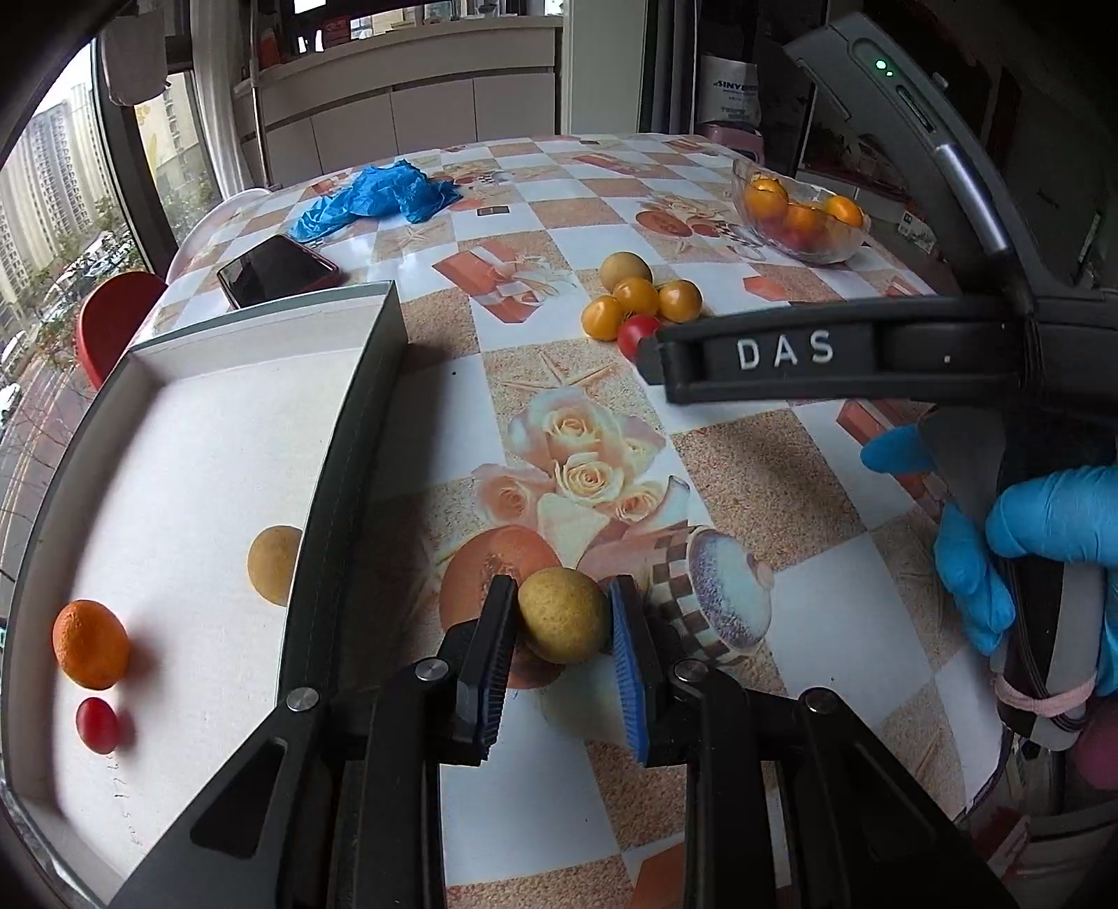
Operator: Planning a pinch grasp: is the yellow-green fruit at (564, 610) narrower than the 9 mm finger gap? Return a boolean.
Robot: False
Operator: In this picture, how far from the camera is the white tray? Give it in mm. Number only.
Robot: 159
